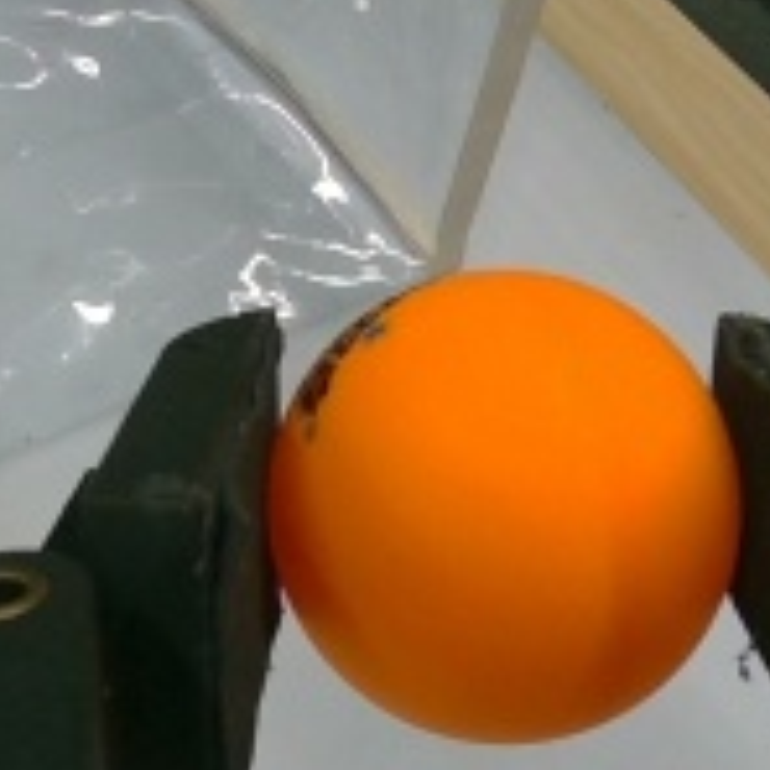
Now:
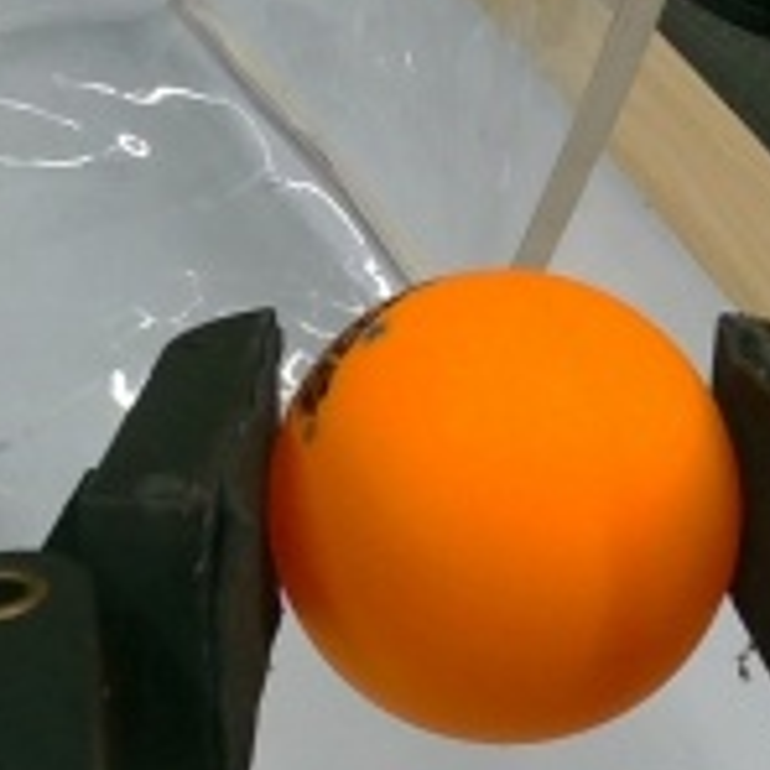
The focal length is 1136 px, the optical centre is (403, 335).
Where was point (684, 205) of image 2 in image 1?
[643, 110]
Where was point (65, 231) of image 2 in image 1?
[20, 150]
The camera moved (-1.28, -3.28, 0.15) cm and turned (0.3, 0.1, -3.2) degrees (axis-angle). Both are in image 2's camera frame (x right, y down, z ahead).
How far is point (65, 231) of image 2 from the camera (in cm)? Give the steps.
Same point in image 1: (20, 150)
Lens distortion: small
Without the rotation = (20, 150) rotated by (-0.3, -0.1, 3.2) degrees = (29, 135)
Parallax in y = 135 - 231 = -96 px
Pixels from centre = 135 - 335 = -200 px
Depth = (focal length * move down - pixels from centre * move ahead) / parallax = (1136 * (-3.28) - (-200) * 0.15) / (-96) = (-3726.08 - (-30)) / (-96) = -3696.08 / (-96) = 38.5 cm
